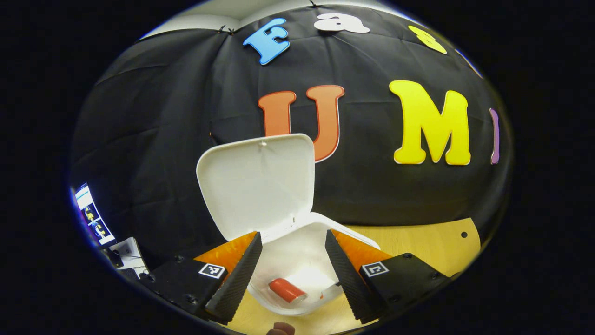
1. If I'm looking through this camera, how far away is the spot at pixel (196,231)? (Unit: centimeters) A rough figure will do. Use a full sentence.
In this image, the depth of the spot at pixel (196,231) is roughly 55 centimeters.
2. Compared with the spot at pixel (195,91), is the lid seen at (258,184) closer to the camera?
yep
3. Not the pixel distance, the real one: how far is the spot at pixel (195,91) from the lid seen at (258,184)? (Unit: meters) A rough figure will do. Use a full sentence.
The lid seen at (258,184) lies at a distance from the spot at pixel (195,91) of about 0.64 meters.
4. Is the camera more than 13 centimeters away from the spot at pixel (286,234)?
yep
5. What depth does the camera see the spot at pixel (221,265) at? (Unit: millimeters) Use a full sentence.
From the lens, the spot at pixel (221,265) is about 72 millimeters away.
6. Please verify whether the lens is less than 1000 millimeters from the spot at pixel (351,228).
yep
